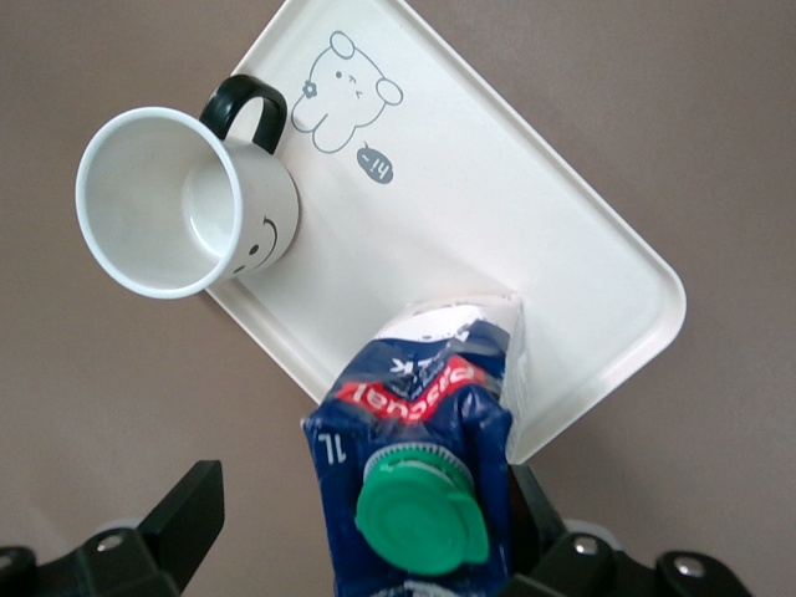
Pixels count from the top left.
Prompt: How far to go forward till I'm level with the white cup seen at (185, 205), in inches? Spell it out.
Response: seven inches

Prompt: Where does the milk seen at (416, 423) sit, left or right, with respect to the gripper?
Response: right

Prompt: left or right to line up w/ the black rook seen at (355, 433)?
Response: no black rook visible

